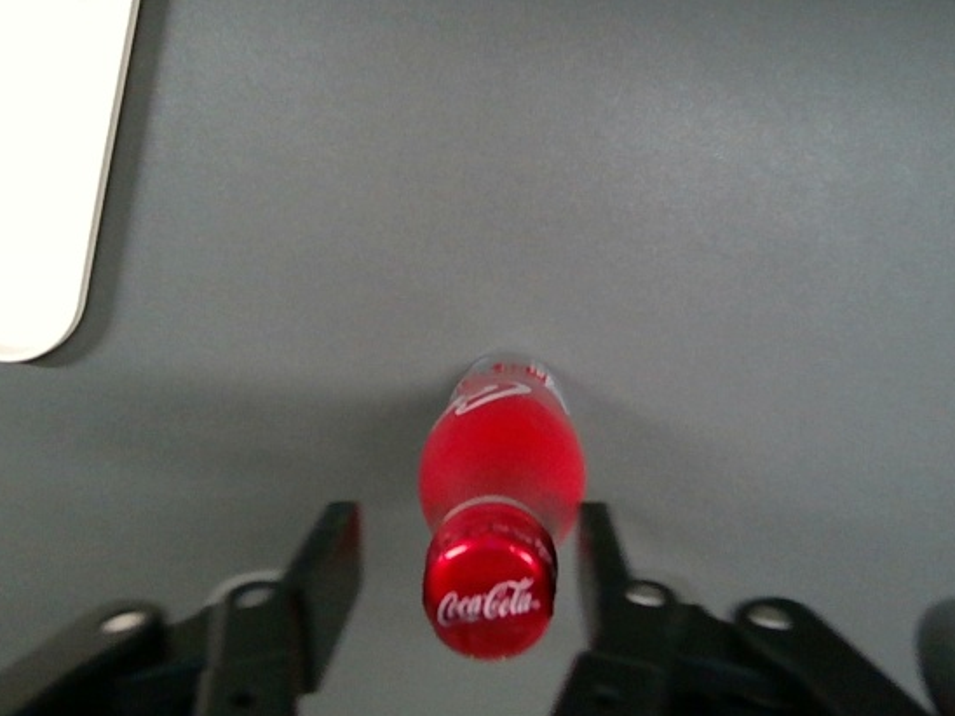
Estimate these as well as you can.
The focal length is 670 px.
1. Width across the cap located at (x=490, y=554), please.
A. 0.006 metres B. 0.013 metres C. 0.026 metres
C. 0.026 metres
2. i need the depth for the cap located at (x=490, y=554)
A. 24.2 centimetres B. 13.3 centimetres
B. 13.3 centimetres
